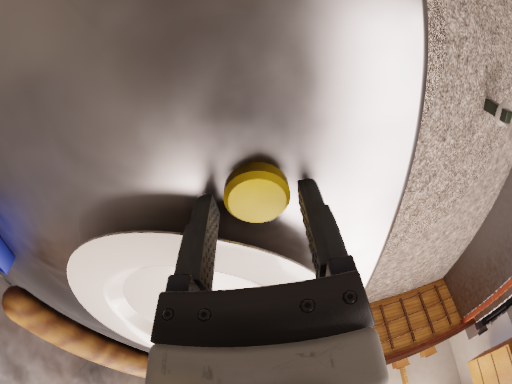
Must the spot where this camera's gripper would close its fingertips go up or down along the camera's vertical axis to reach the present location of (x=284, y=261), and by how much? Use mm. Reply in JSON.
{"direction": "down", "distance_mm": 41}

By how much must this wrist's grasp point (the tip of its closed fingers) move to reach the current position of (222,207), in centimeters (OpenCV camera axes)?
(-2.0, 0.6, 0.4)

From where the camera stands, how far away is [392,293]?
255.3cm

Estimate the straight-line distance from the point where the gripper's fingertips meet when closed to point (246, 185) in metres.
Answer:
0.021

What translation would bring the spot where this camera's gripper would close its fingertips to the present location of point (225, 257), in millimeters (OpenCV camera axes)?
(-19, 38, 7)

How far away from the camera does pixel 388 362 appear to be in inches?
73.51

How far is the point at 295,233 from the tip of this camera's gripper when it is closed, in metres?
0.043

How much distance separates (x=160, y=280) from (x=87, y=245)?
0.075m

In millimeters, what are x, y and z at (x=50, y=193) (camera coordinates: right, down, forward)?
(-157, 1, 123)

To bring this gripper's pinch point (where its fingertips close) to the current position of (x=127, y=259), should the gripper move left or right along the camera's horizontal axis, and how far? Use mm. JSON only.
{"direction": "left", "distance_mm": 93}

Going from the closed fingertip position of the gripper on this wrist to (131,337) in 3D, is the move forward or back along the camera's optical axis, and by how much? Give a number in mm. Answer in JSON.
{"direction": "forward", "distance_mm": 103}

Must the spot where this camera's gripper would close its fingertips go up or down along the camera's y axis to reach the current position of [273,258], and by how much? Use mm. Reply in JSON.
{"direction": "down", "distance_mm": 38}

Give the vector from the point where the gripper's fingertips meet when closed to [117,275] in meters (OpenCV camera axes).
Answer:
(-0.118, 0.068, 0.029)

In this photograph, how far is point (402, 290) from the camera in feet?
8.345

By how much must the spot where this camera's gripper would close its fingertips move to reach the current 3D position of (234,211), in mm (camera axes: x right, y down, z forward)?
(-12, 7, -9)

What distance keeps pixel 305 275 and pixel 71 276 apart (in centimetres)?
20.9

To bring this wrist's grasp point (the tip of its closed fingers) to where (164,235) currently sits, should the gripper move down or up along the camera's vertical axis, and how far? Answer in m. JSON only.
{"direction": "down", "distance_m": 0.022}

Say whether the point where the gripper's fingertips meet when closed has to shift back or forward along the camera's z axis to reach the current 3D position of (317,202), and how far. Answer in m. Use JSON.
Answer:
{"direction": "back", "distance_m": 0.025}

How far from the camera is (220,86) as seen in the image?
0.090 m

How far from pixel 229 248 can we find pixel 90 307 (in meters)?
0.209
